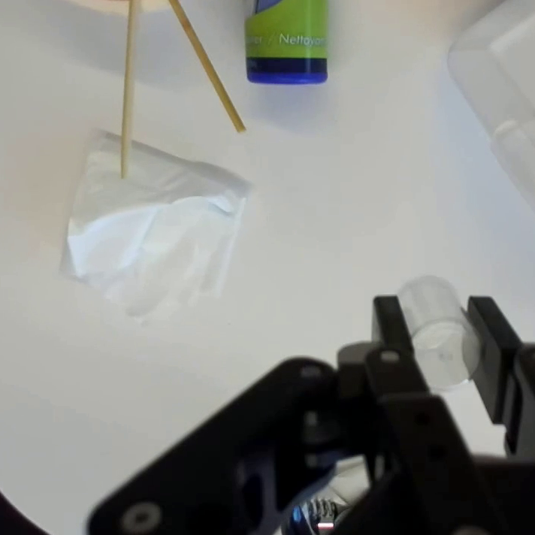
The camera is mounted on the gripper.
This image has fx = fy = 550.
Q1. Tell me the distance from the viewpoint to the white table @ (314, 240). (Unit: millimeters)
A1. around 405 millimeters

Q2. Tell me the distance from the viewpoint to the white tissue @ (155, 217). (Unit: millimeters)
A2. around 388 millimeters

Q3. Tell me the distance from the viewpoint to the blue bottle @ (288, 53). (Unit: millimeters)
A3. around 316 millimeters

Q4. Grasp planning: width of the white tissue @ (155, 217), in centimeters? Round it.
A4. around 11 centimeters

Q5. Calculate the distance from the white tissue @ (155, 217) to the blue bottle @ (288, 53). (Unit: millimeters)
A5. around 150 millimeters

